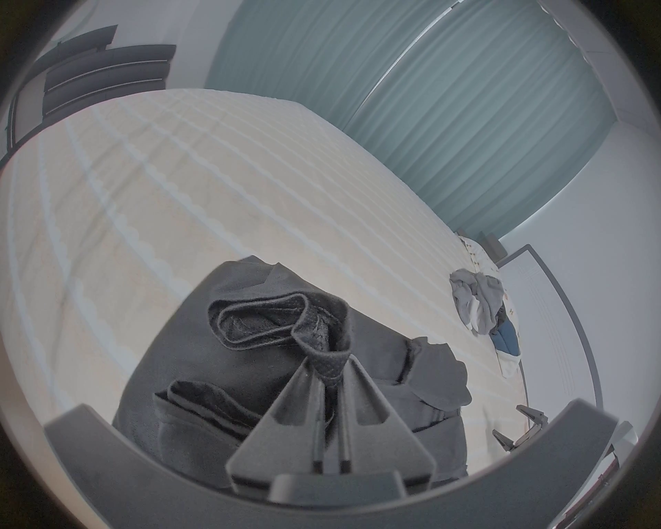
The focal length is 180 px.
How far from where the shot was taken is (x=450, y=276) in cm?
52.1

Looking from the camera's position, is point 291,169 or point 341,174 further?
point 341,174

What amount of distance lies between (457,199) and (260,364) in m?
1.738

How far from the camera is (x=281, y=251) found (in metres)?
0.211

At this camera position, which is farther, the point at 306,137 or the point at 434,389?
the point at 306,137

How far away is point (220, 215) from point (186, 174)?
8.8 cm

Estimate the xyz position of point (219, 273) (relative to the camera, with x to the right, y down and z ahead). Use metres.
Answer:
(-0.095, 0.008, 0.140)

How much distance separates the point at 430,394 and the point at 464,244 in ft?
4.447

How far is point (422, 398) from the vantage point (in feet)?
0.579

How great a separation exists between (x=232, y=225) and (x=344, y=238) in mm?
175

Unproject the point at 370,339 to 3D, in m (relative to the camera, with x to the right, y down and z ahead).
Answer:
(0.049, 0.090, 0.202)

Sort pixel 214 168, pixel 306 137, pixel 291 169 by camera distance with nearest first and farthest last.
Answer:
pixel 214 168, pixel 291 169, pixel 306 137

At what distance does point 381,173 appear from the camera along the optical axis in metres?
0.804

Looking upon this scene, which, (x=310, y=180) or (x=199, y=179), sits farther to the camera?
(x=310, y=180)

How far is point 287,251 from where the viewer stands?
21.5 centimetres

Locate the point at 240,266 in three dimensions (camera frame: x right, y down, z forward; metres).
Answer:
(-0.080, 0.001, 0.151)

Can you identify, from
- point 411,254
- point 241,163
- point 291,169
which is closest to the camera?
point 241,163

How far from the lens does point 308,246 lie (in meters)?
0.240

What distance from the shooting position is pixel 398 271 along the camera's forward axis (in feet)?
1.113

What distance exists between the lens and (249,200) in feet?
0.729

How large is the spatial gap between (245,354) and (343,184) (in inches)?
16.78

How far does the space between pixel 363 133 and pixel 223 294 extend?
5.098ft

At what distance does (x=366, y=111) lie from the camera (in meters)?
1.085
